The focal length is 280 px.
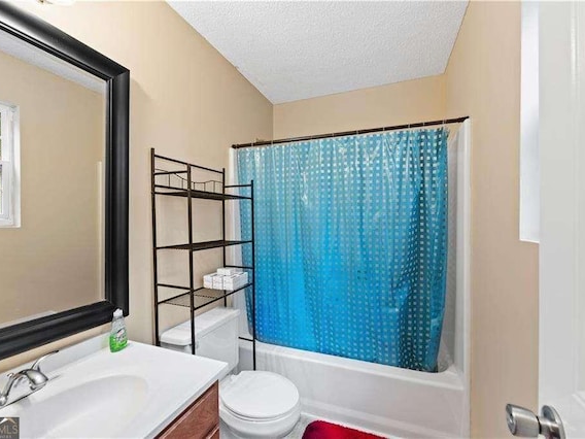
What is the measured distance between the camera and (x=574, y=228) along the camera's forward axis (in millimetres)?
418

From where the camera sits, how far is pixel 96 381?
3.02 feet

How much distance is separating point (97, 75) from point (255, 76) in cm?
139

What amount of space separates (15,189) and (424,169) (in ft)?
6.11

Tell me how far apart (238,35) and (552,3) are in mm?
1722

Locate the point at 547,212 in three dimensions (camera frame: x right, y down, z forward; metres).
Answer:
(0.43, -0.01, 0.48)

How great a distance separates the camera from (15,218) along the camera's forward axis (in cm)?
87

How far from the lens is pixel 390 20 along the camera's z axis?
5.42 ft

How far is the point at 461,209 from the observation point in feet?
5.25

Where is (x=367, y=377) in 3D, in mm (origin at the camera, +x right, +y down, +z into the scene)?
(442, 943, 1668)

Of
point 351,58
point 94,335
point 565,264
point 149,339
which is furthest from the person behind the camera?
point 351,58

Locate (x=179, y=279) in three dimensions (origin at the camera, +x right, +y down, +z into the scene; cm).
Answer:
(-64, 34, 154)

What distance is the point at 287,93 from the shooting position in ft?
8.41

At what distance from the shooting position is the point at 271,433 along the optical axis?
124 centimetres

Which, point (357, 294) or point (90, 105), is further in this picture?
point (357, 294)

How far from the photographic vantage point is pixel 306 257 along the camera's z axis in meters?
1.89

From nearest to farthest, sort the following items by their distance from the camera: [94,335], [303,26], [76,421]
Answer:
[76,421], [94,335], [303,26]

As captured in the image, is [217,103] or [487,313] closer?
[487,313]

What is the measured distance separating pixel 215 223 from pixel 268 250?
1.37 ft

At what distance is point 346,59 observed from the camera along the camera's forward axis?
2034mm

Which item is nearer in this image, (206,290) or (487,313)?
(487,313)

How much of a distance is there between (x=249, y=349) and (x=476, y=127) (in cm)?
191

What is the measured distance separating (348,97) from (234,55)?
1108 millimetres
